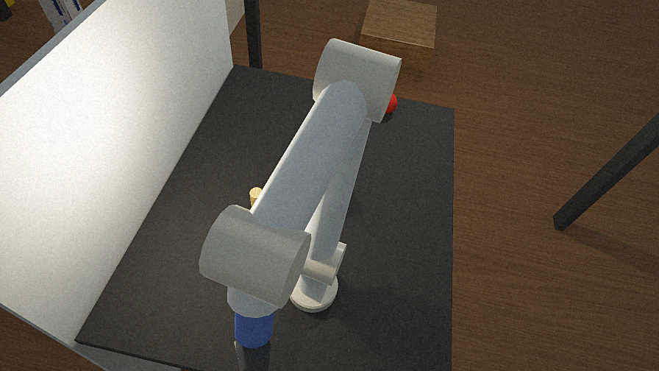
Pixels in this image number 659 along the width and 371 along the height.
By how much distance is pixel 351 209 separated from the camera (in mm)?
1160

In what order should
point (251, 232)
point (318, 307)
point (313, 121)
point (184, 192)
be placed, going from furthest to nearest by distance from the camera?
point (184, 192), point (318, 307), point (313, 121), point (251, 232)

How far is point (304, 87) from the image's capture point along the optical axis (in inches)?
57.85

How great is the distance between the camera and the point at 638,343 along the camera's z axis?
6.445 ft

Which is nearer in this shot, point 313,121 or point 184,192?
point 313,121

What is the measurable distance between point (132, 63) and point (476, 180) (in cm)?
214.3

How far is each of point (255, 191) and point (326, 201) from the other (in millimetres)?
446

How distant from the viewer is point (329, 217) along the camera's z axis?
0.72 m

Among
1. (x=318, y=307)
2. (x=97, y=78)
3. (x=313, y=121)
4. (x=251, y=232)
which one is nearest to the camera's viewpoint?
(x=251, y=232)

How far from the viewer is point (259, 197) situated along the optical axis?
0.49 m

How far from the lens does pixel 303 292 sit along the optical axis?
95.1 cm

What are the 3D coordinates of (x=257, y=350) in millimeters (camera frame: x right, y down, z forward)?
(-99, 224, 534)

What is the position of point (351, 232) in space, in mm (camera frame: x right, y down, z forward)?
(61, 134, 1112)

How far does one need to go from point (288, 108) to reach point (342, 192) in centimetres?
78.2

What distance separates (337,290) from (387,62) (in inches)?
24.25

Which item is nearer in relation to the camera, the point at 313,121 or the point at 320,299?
the point at 313,121

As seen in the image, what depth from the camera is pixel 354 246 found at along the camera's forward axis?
108.6 cm

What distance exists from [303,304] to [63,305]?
51.7 centimetres

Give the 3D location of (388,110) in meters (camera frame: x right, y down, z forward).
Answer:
(0.209, -0.263, 1.385)

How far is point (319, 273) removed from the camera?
2.670ft

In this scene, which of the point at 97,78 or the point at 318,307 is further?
the point at 318,307

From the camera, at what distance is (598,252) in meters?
2.27

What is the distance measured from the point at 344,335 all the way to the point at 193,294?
1.258ft
